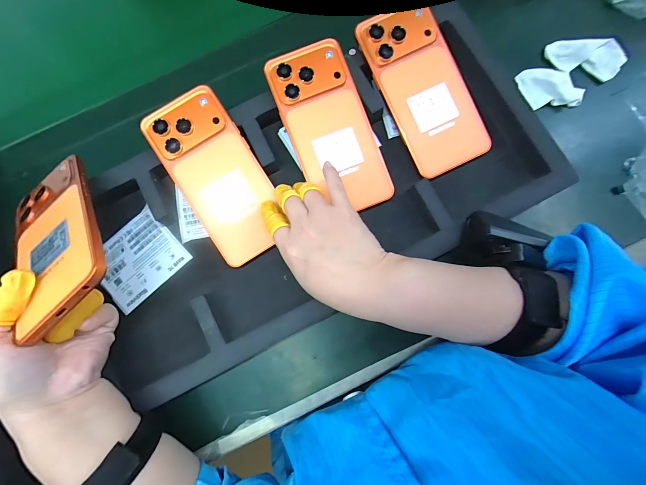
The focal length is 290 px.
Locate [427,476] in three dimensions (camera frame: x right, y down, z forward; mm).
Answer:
(61, 138, 172)

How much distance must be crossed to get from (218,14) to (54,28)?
13.40 inches

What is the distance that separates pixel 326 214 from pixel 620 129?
1.087ft

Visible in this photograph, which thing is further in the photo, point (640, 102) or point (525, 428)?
point (640, 102)

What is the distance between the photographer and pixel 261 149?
280mm

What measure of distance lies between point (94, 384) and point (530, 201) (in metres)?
0.386

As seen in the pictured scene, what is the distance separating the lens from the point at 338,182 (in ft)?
0.765

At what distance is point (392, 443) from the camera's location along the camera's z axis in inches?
7.72

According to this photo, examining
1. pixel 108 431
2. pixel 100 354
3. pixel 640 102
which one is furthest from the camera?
pixel 640 102

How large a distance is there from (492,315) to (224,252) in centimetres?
22.6

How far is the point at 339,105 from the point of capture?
28.0 cm

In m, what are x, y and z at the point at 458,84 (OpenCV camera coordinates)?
(0.129, -0.150, 0.281)

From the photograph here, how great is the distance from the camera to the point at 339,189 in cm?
23.0

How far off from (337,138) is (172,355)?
0.258 metres

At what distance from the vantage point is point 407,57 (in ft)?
0.922

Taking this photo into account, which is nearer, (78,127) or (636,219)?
(636,219)

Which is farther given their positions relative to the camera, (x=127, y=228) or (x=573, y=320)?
(x=127, y=228)

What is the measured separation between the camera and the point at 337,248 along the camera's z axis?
0.212 m

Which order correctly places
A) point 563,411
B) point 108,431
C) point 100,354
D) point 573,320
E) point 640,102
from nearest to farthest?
point 563,411
point 573,320
point 108,431
point 100,354
point 640,102

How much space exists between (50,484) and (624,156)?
55.0 centimetres

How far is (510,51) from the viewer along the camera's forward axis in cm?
30.8

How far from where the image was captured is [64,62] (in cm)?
58.6

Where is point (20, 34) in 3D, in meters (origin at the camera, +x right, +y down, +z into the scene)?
(-0.549, -0.377, 0.524)
